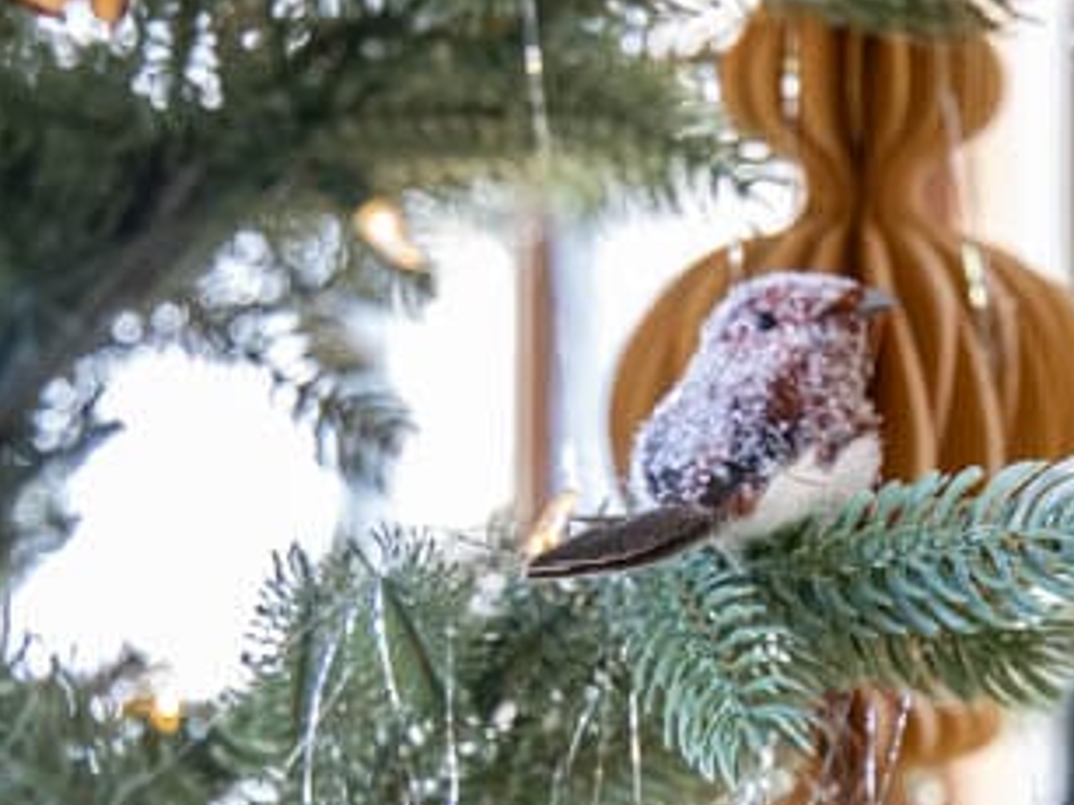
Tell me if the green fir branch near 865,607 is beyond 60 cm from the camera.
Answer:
Yes
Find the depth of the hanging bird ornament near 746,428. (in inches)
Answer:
38.5
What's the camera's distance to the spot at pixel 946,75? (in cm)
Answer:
119.3
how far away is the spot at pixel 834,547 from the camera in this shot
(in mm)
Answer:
958
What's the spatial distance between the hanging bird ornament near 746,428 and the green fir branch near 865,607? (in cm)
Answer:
5.3
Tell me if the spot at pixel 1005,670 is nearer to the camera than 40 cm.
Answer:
No
